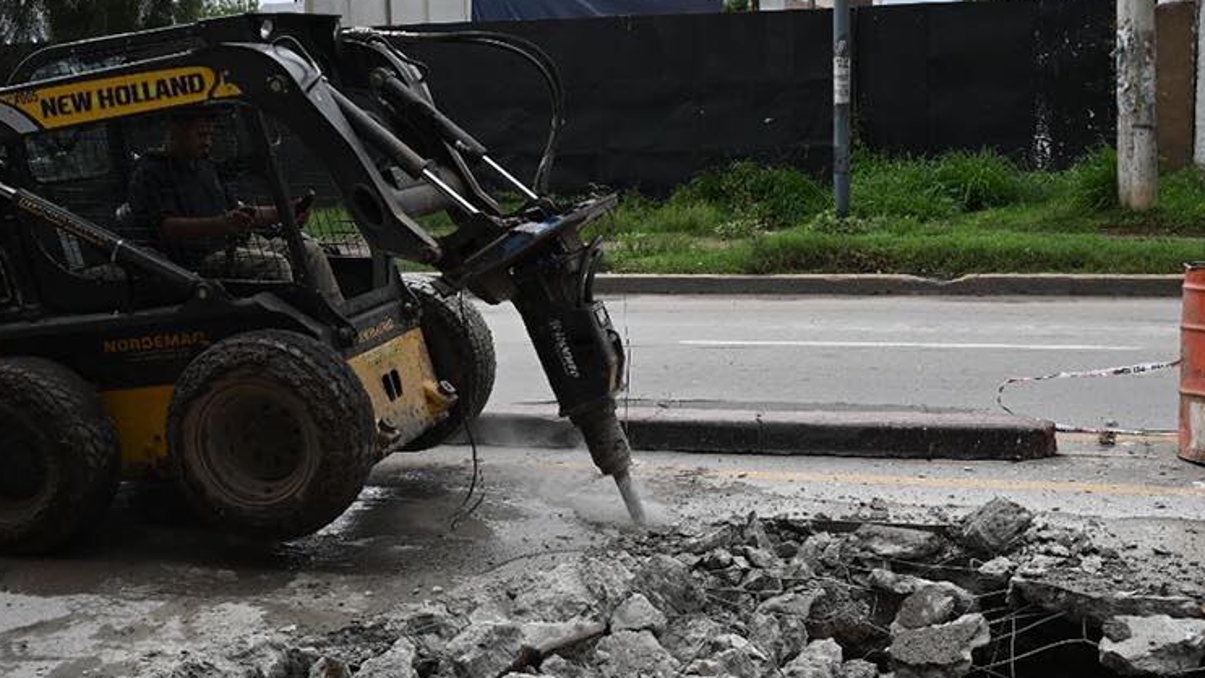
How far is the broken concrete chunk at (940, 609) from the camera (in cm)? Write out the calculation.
Opposite edges: (892, 621), (977, 604)
Real span ≈ 28.0 cm
Span in pixels = √((977 - 892)² + (621 - 604)²) = 87 px
Focal length ≈ 1580 px
Distance = focal length · real span / span in pixels = 1580 · 28.0 / 87 = 508.5 cm
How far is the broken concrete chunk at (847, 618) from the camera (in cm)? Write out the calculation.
Opposite edges: (809, 609), (889, 639)
Real span ≈ 28.1 cm
Span in pixels = √((889 - 809)² + (639 - 609)²) = 85 px
Distance = focal length · real span / span in pixels = 1580 · 28.1 / 85 = 522.3 cm
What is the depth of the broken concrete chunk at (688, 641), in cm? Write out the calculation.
Opposite edges: (672, 656), (716, 620)
Real span ≈ 18.0 cm
Span in pixels = √((716 - 672)² + (656 - 620)²) = 57 px
Distance = focal length · real span / span in pixels = 1580 · 18.0 / 57 = 498.9 cm
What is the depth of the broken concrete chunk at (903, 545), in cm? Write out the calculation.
Opposite edges: (851, 534), (943, 545)
Real span ≈ 34.0 cm
Span in pixels = √((943 - 851)² + (545 - 534)²) = 93 px
Distance = focal length · real span / span in pixels = 1580 · 34.0 / 93 = 577.6 cm
